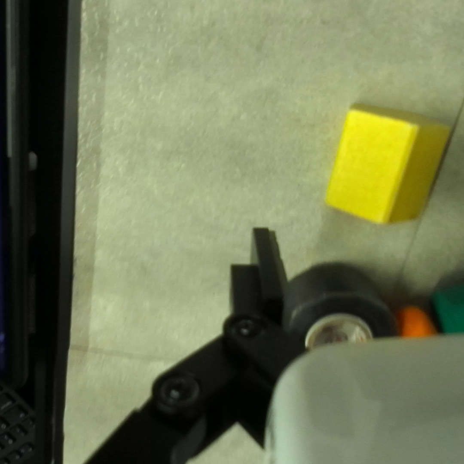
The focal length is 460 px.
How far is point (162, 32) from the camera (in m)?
0.196
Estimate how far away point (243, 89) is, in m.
0.204
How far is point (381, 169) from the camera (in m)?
0.179
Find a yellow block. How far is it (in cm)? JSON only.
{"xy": [393, 141], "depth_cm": 17.4}
